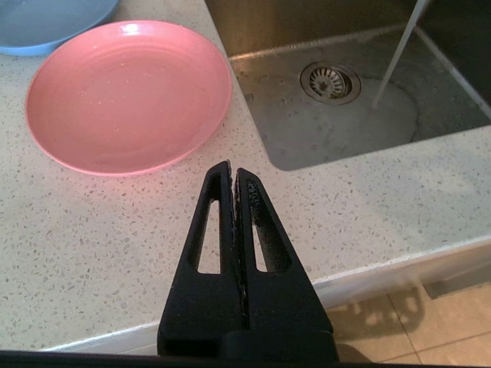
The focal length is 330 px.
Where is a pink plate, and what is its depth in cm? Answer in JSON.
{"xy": [131, 87], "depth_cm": 37.2}
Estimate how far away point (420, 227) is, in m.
0.275
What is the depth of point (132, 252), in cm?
27.9
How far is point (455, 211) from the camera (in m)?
0.280
